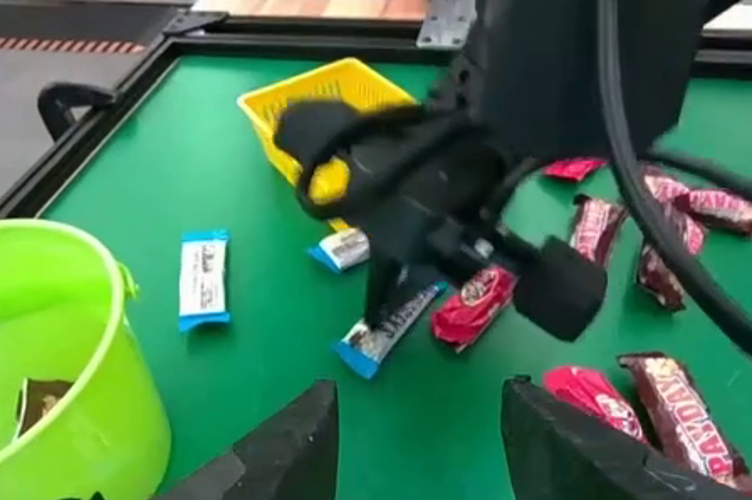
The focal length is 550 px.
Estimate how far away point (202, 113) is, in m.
0.537
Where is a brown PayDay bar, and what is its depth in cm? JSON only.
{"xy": [600, 217], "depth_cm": 37.8}
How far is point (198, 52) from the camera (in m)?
0.616
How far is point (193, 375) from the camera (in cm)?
33.6
